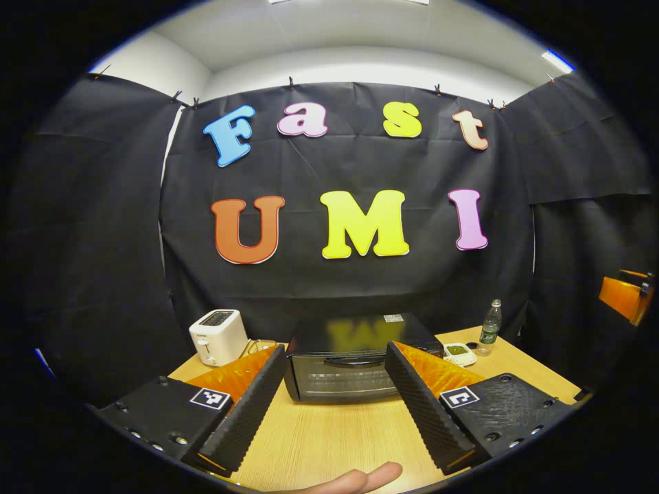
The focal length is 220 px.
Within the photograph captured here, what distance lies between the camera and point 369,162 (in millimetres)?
852

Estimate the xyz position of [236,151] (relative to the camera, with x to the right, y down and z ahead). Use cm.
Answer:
(-41.5, -48.3, 82.8)

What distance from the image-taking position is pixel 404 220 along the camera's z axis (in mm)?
826

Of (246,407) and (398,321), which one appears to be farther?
(398,321)

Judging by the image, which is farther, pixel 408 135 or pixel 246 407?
pixel 408 135

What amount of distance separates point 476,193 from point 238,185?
994mm

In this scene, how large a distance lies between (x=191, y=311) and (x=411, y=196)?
111.0cm

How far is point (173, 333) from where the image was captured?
732 millimetres

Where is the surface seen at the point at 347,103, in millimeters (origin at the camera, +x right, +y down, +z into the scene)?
(79, -786, 847)

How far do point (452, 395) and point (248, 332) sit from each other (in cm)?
90.4

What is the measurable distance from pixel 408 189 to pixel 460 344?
69.6 centimetres

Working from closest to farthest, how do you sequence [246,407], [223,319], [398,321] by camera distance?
1. [246,407]
2. [398,321]
3. [223,319]

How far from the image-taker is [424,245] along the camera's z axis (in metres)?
0.794

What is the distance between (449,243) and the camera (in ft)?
2.552

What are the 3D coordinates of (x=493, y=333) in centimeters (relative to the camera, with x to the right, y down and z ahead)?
(46.7, 27.8, 45.3)

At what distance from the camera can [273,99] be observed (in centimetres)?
83.9

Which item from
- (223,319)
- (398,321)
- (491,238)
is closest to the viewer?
(398,321)

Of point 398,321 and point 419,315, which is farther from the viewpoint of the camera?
point 419,315

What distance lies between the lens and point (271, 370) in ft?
0.353

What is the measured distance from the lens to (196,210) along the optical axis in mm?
806

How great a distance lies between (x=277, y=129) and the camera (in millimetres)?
838

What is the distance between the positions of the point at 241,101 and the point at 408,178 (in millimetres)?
950

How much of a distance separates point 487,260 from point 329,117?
1.001m
